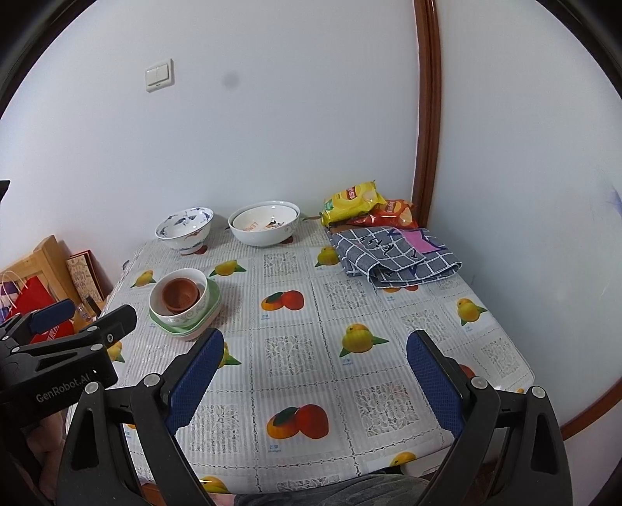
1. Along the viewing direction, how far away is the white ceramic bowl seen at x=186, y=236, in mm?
534mm
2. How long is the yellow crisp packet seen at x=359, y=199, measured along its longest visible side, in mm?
165mm
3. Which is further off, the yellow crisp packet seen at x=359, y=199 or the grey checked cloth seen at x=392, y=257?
the yellow crisp packet
